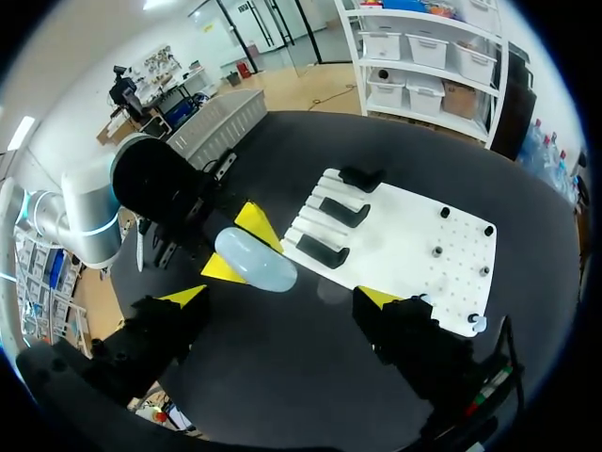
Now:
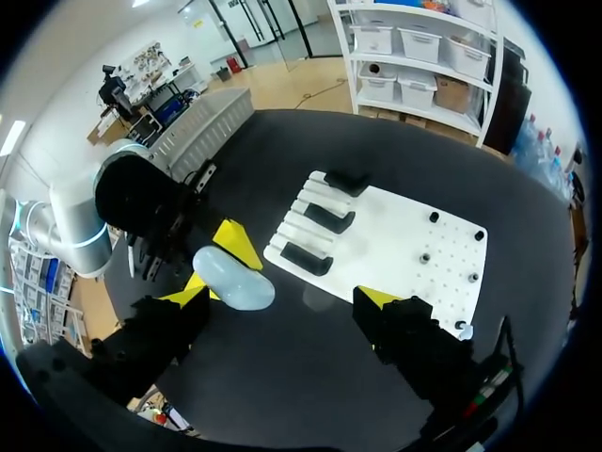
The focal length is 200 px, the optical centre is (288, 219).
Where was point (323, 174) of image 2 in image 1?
[337, 171]
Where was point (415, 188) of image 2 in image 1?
[426, 186]
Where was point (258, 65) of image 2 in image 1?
[267, 70]
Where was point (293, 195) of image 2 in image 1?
[307, 191]
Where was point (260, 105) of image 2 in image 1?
[272, 107]
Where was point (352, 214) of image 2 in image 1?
[367, 207]
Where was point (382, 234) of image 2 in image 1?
[395, 229]
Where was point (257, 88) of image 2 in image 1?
[268, 92]
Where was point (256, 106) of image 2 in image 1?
[269, 108]
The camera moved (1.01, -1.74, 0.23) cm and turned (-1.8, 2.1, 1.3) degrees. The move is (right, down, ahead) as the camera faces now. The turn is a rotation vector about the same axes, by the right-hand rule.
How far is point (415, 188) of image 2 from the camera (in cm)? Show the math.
In image 1: (426, 186)
Lens distortion: too large to triangulate
Estimated depth ~ 24.9 cm
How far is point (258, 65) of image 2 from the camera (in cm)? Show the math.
In image 1: (267, 70)
Lens distortion: too large to triangulate
Estimated depth ~ 314.4 cm
